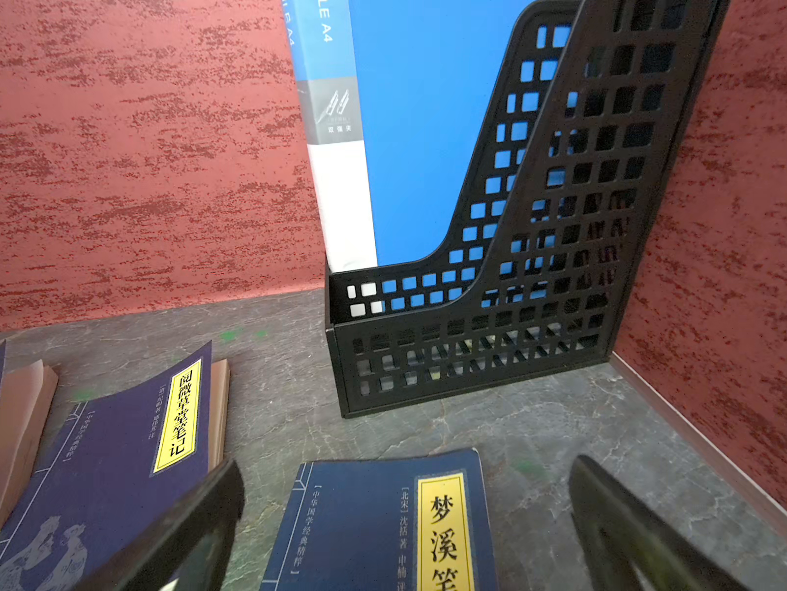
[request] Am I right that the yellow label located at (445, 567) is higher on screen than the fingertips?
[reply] No.
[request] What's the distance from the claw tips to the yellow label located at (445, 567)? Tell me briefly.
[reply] My estimate: 124 mm.
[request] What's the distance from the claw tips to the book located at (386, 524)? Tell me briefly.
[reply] My estimate: 138 mm.
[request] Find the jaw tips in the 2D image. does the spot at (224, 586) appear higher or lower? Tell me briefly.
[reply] In the 2D image, the spot at (224, 586) appears lower than the jaw tips.
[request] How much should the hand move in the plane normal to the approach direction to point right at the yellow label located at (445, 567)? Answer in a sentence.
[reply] Move 23 mm right and 117 mm down.
